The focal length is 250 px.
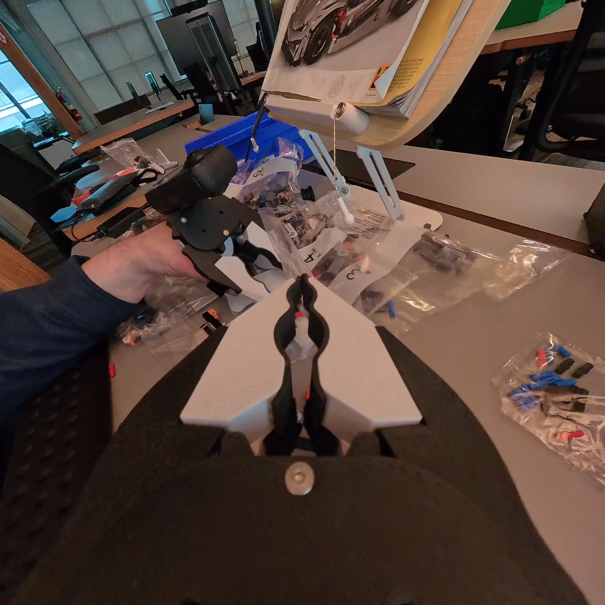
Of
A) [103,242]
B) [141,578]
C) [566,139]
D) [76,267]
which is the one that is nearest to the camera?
[141,578]

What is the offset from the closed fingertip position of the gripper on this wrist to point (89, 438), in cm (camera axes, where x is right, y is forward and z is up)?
(-21.1, 9.9, -14.9)

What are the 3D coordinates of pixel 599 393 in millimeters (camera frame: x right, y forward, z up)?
(217, 186, -66)

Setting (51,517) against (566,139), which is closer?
(51,517)

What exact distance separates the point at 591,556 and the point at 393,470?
198mm

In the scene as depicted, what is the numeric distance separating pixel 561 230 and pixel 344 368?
0.38m

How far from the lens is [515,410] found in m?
0.19

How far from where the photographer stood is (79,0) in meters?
4.90

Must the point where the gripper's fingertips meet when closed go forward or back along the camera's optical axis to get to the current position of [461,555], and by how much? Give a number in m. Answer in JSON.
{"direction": "back", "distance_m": 0.112}

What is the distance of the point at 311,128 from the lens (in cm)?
29.3

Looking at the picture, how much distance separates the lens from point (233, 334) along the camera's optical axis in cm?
9.0

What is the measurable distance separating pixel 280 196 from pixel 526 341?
1.375ft

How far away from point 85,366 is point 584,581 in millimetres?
468

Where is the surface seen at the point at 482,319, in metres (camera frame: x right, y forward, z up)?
(0.176, 0.248, -0.016)

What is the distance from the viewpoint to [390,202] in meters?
0.33

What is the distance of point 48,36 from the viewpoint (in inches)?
195.15

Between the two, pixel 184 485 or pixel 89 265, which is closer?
pixel 184 485

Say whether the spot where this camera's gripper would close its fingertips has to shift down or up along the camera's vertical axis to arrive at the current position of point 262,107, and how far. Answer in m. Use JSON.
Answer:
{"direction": "up", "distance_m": 0.265}

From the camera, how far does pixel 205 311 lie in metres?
0.36

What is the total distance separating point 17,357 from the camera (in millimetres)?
280

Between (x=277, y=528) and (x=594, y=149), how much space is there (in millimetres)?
1353

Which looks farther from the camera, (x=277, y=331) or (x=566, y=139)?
(x=566, y=139)

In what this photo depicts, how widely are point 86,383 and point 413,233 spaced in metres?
0.43

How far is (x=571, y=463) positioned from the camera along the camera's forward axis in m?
0.17

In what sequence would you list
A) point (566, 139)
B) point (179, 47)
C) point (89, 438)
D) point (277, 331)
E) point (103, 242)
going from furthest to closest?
point (179, 47)
point (566, 139)
point (103, 242)
point (89, 438)
point (277, 331)

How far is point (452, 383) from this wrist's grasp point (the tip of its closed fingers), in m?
0.17

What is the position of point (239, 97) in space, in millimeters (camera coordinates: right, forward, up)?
(-1068, 4291, 3465)
